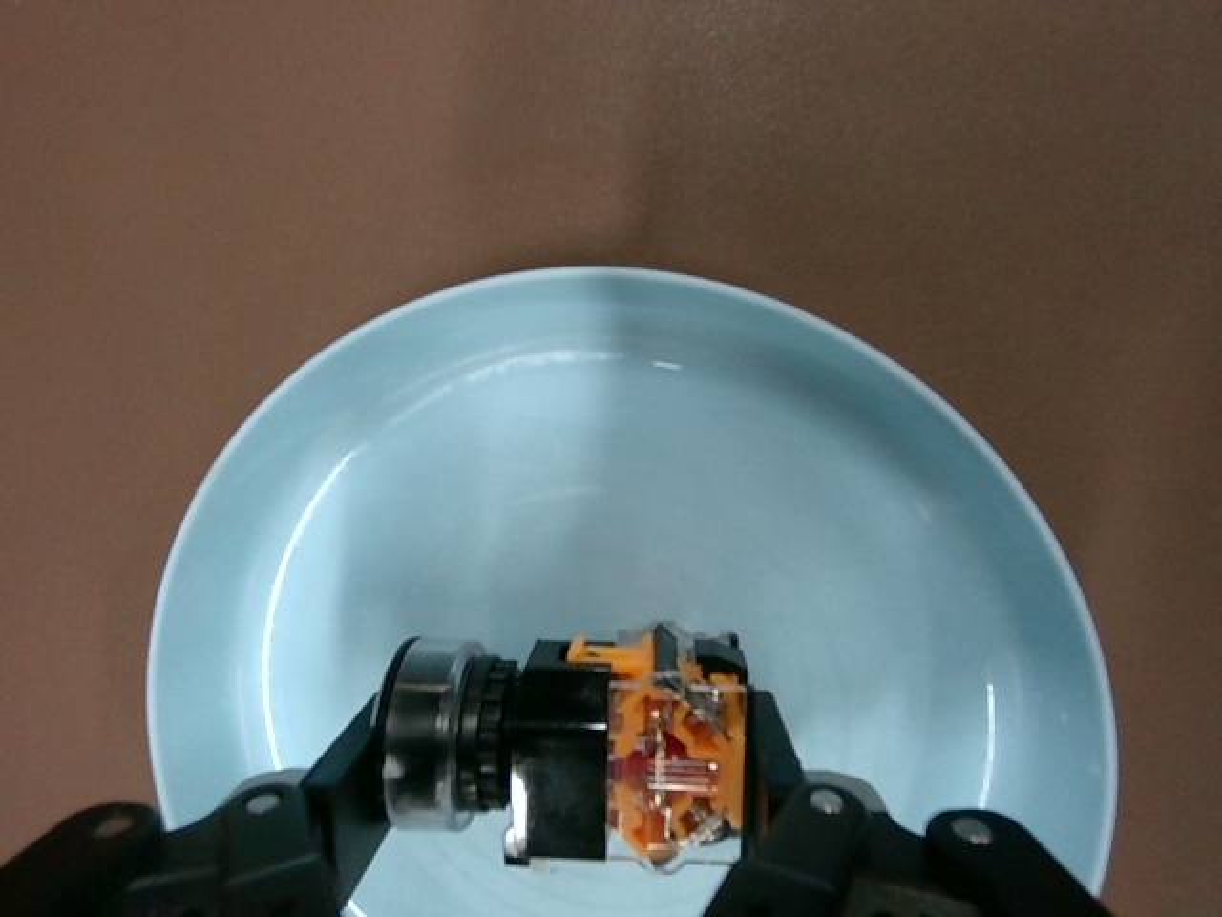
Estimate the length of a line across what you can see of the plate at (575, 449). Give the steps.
True size ≈ 17.7 cm
Opposite edges: (179, 531), (1080, 594)
Size in pixels = sqrt((1080 - 179)^2 + (594 - 531)^2) = 903 px
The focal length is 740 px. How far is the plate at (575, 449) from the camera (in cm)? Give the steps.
Depth = focal length * true size / size in pixels = 740 * 17.7 / 903 = 14.5 cm
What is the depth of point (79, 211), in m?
0.163
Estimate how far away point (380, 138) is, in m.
0.152
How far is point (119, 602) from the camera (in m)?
0.174
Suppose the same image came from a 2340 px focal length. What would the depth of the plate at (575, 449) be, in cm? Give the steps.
Depth = focal length * true size / size in pixels = 2340 * 17.7 / 903 = 45.9 cm
